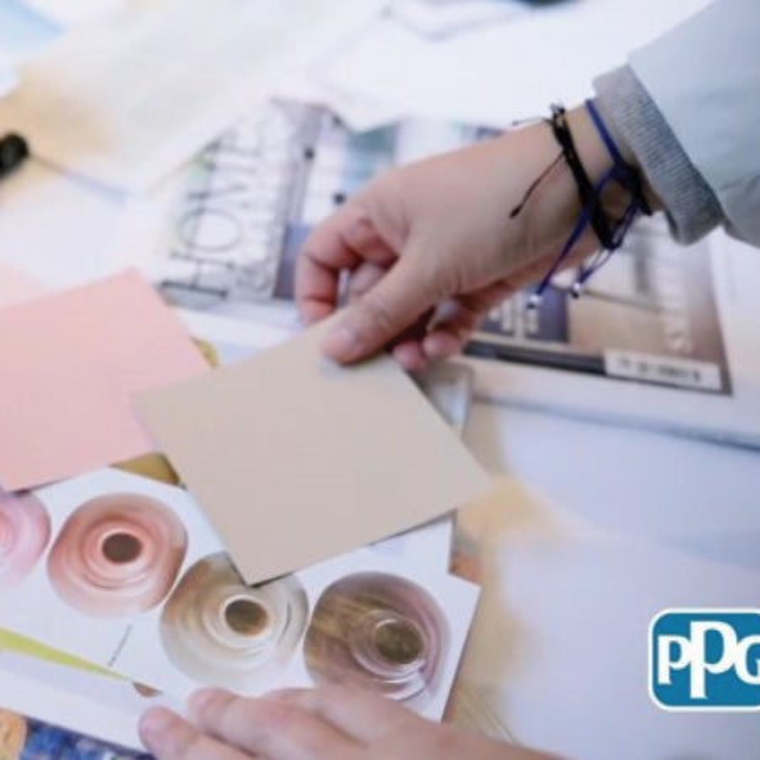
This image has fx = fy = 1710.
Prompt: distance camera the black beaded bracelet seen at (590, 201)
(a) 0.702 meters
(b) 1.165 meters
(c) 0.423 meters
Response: a

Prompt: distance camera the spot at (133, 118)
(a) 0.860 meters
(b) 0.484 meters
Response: a

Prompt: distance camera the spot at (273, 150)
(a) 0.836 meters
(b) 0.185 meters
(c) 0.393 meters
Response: a

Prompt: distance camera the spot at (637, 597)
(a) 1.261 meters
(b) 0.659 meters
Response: b

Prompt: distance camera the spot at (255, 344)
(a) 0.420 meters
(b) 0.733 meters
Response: b

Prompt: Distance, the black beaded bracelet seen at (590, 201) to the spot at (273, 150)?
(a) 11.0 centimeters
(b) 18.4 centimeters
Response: b

